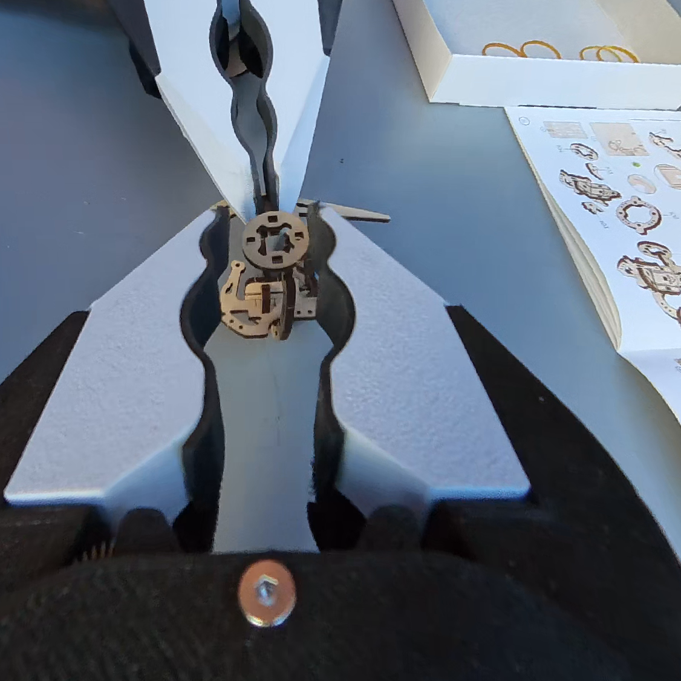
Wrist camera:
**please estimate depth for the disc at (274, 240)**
around 15.5 cm

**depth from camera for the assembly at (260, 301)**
around 17.1 cm

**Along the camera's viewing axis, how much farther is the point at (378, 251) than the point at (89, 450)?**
around 4.4 cm

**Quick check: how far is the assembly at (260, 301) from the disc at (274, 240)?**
around 2.5 cm

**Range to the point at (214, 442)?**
around 7.8 cm

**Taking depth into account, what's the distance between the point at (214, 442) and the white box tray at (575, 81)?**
around 30.5 cm

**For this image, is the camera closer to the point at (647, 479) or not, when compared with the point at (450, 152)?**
yes

